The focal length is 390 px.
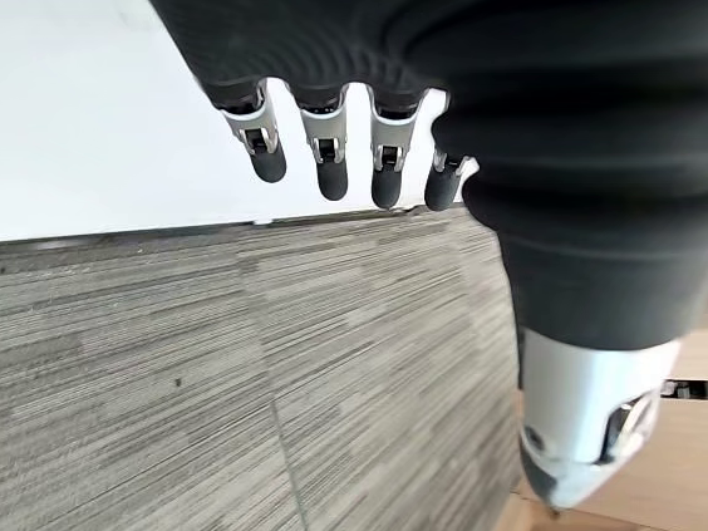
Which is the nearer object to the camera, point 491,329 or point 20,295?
point 20,295

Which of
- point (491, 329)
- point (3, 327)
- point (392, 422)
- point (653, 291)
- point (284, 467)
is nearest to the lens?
point (653, 291)

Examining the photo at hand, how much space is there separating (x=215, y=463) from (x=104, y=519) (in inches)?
6.41

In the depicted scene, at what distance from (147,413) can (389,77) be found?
2.109 ft

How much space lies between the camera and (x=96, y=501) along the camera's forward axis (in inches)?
20.29

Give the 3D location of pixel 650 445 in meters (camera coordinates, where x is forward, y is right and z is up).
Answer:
(1.222, 0.955, -0.579)

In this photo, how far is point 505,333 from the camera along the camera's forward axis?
1.61m

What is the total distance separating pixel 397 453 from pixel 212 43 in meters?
1.07

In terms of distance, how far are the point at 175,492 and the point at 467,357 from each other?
1.01m

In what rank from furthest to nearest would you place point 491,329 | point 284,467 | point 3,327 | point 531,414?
point 491,329
point 284,467
point 3,327
point 531,414

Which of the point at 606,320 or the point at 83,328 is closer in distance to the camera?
the point at 606,320

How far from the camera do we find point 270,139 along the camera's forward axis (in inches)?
6.15

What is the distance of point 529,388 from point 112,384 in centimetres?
61.7

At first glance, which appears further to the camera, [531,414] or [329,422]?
[329,422]

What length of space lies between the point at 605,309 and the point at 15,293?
2.053 ft

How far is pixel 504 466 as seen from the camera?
1482 millimetres

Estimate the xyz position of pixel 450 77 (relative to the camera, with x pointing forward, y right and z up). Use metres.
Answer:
(0.064, 0.015, 0.029)

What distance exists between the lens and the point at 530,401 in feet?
0.28

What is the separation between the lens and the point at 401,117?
0.14m

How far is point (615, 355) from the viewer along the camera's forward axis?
0.07m

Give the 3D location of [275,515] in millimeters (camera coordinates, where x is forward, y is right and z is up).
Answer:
(709, -147, -469)

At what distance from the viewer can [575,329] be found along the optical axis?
6.9 cm

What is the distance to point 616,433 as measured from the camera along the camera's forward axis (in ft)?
0.25
